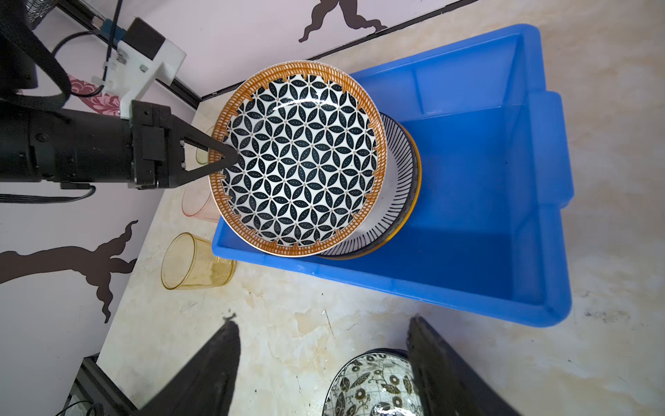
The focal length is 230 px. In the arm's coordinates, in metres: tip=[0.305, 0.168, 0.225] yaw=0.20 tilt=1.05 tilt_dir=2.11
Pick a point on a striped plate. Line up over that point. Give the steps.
Striped plate: at (391, 211)
Spot straight below the gripper: (415, 328)
Offset right in the image ≈ 0.001 m
Offset up in the image ≈ 0.115 m
Image right, in the arm's axes = (cos(yaw), sin(yaw)) = (cos(0.20), sin(0.20)) = (0.980, 0.199)
Image up, in the arm's axes = (-sin(yaw), cos(yaw)) = (-0.199, 0.980)
Move = offset right × image right + offset up × image up = 0.001 × (0.980, 0.199) + 0.115 × (-0.199, 0.980) = (-0.022, 0.113) m
New position = tip + move = (0.305, 0.168) + (-0.022, 0.113) = (0.283, 0.281) m
Distance to move = √((-0.022)² + 0.113²) = 0.115 m
Lined up before the move (within 0.02 m)? 0.115 ≥ 0.02, so no
